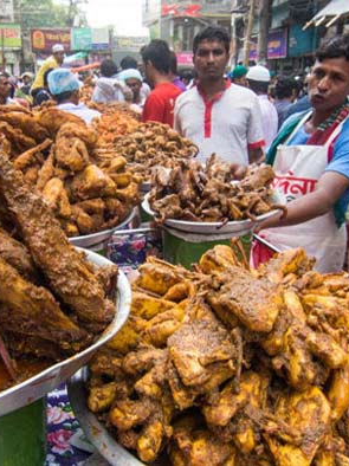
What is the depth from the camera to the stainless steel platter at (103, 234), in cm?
241.0
